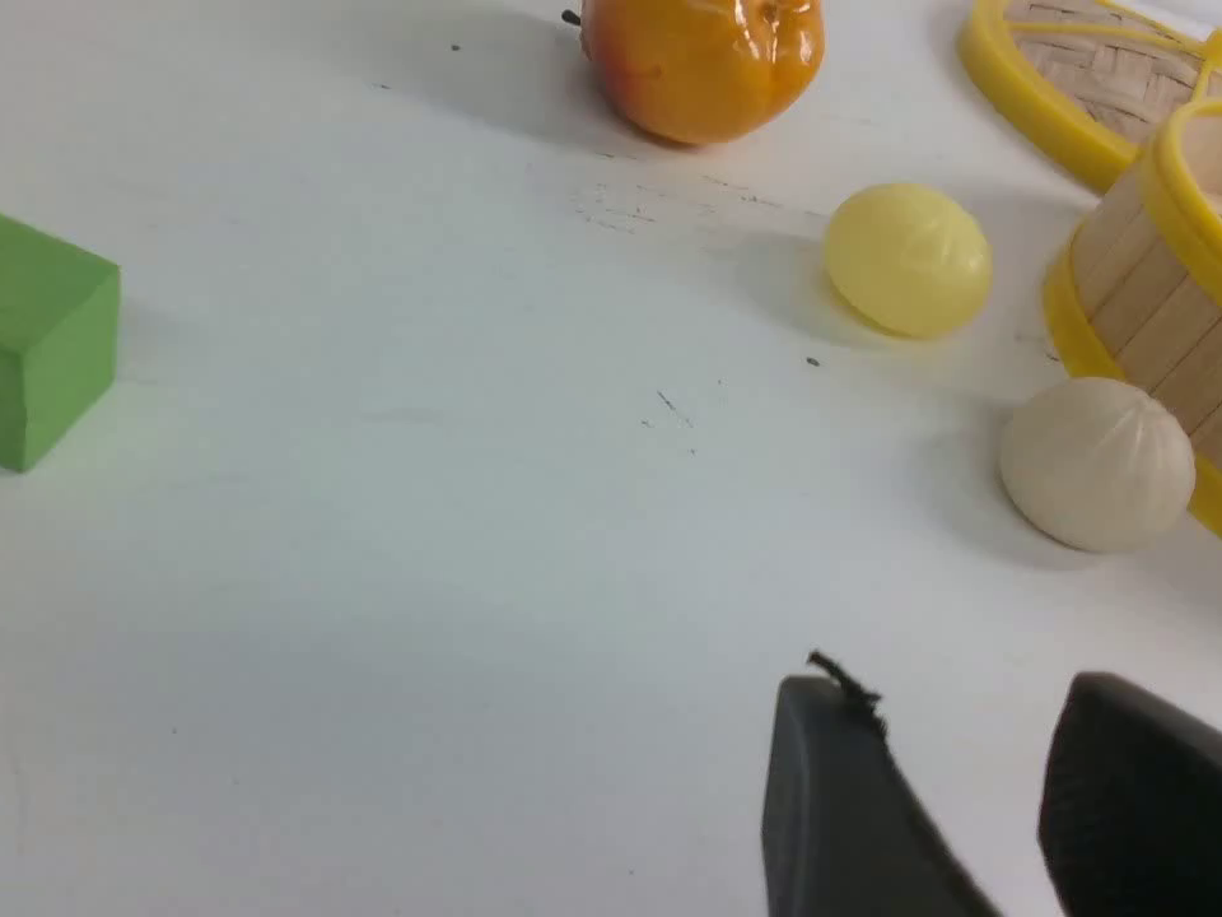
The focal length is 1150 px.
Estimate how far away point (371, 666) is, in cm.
23.2
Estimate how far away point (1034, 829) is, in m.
0.115
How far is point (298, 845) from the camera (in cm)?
20.2
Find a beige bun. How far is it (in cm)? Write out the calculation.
Pixel: (1096, 464)
Edge pixels: (1051, 386), (1142, 544)
Size in pixels = √((1142 - 1051)² + (544 - 386)²) = 182 px
Actual size ≈ 5.0 cm
Depth = focal length · actual size / size in pixels = 1150 · 5.0 / 182 = 31.6 cm
